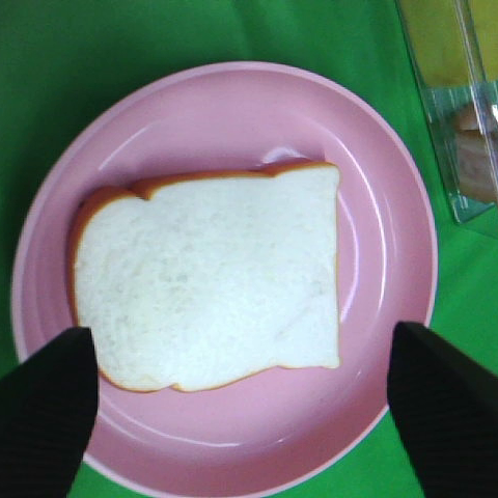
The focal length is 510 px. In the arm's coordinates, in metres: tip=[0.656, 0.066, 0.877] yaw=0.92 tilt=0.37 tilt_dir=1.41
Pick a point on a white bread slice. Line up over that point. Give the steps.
White bread slice: at (203, 272)
Spot straight below the gripper: (155, 251)
Offset right in the picture ~ 0.022 m
Offset up in the picture ~ -0.011 m
Picture right, in the arm's axes = (cos(yaw), sin(yaw)) = (cos(0.92), sin(0.92)) = (0.606, 0.796)
Picture up, in the arm's axes = (-sin(yaw), cos(yaw)) = (-0.796, 0.606)
Move = offset right * picture right + offset up * picture up = 0.022 * (0.606, 0.796) + (-0.011) * (-0.796, 0.606) = (0.022, 0.011) m
Goal = tip + move = (0.656, 0.066) + (0.022, 0.011) = (0.678, 0.077) m
Length of the move = sqrt(0.022**2 + 0.011**2) = 0.025 m
Lined up to begin with (within 0.02 m)? 0.025 >= 0.02, so no
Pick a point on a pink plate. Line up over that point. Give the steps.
Pink plate: at (254, 436)
Spot straight below the gripper: (155, 251)
Offset right in the picture ~ 0.054 m
Offset up in the picture ~ -0.105 m
Picture right, in the arm's axes = (cos(yaw), sin(yaw)) = (cos(0.92), sin(0.92)) = (0.606, 0.796)
Picture up, in the arm's axes = (-sin(yaw), cos(yaw)) = (-0.796, 0.606)
Move = offset right * picture right + offset up * picture up = 0.054 * (0.606, 0.796) + (-0.105) * (-0.796, 0.606) = (0.116, -0.021) m
Goal = tip + move = (0.656, 0.066) + (0.116, -0.021) = (0.772, 0.045) m
Length of the move = sqrt(0.116**2 + (-0.021)**2) = 0.118 m
Lined up to begin with (within 0.02 m)? 0.118 >= 0.02, so no
